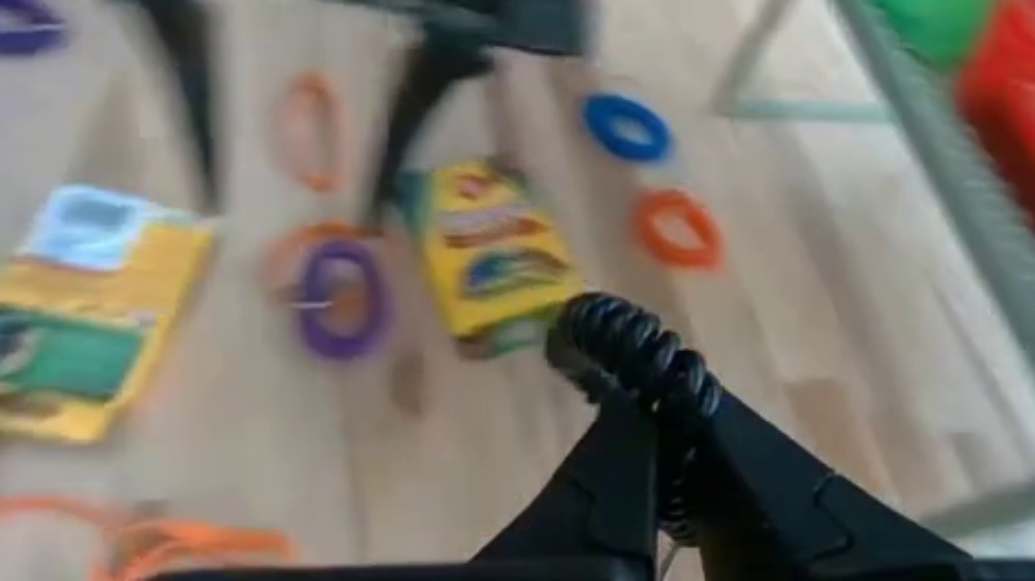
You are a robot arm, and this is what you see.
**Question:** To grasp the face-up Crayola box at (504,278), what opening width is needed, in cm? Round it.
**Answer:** about 7 centimetres

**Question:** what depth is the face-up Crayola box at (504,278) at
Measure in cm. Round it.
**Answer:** about 37 centimetres

